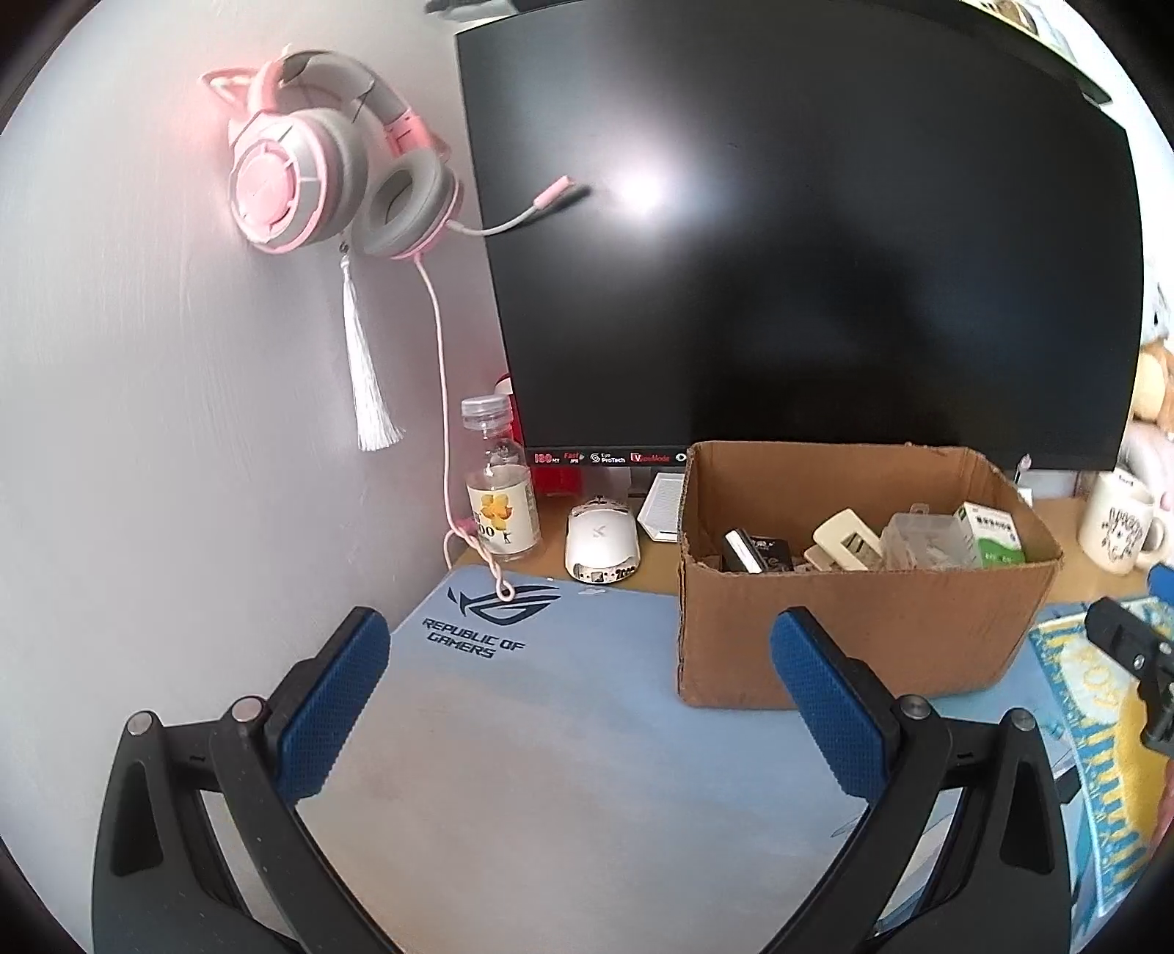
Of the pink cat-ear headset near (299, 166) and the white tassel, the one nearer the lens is the pink cat-ear headset.
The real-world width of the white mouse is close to 60 mm.
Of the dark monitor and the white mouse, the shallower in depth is the dark monitor.
